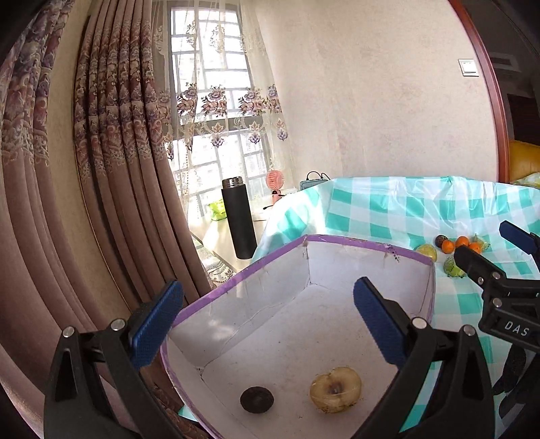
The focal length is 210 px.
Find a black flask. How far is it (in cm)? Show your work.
Location: (235, 194)
Opposite edges: (231, 178), (247, 258)
Span in pixels = sqrt((247 - 231)^2 + (258 - 178)^2) = 82 px
True span: about 21.7 cm
Distance from the camera = focal length * true span / span in pixels = 210 * 21.7 / 82 = 55.6 cm
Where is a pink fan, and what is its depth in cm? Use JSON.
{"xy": [274, 177], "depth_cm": 89.4}
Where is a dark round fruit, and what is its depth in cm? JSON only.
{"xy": [257, 399], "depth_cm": 18.5}
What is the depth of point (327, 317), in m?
0.326
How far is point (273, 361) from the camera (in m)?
0.263
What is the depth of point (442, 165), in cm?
70.4
